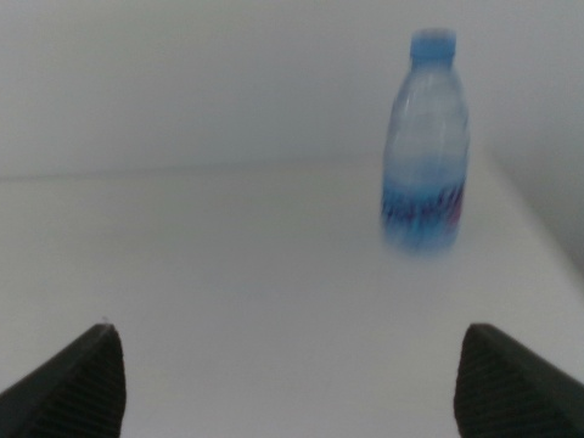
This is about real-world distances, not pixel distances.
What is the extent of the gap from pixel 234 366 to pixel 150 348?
0.207 ft

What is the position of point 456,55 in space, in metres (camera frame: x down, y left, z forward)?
(-0.167, -0.167, 0.573)

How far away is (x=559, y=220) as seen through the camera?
0.671 metres

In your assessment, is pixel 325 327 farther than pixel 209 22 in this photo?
No

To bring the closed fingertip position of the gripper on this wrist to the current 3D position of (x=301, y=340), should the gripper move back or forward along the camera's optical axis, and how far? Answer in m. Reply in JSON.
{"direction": "forward", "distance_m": 0.262}

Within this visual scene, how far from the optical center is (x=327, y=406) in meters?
0.329

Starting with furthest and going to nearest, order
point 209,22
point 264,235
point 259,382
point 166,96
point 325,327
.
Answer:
point 166,96 > point 209,22 > point 264,235 > point 325,327 > point 259,382

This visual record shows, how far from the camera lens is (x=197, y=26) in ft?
1.823

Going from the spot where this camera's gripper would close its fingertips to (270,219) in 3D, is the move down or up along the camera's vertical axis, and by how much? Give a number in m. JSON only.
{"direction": "up", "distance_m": 0.031}

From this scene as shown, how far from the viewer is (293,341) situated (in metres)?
0.380

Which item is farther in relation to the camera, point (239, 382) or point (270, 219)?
point (270, 219)

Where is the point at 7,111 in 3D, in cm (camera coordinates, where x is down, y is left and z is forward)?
(-12.1, 31.9, 60.5)

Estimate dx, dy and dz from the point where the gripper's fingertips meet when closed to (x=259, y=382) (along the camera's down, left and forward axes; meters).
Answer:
(0.072, 0.020, 0.228)

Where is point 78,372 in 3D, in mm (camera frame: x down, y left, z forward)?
(26, 36, 91)

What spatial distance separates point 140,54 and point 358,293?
0.344 m

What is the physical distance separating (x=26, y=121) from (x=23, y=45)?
87mm

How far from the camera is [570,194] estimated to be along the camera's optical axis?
65.3cm

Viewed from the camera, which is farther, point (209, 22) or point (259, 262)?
point (209, 22)

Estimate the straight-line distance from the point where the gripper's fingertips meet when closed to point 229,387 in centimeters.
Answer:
24.1

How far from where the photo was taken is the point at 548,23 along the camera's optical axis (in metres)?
0.556

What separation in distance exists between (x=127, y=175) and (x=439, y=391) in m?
0.433

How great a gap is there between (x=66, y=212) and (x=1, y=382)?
0.239 meters

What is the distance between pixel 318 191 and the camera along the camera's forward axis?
0.576 m

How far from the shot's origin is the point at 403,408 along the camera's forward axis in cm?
32.7

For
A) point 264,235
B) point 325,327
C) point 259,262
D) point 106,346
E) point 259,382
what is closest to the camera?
point 106,346

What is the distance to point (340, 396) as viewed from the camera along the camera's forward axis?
33.6 centimetres
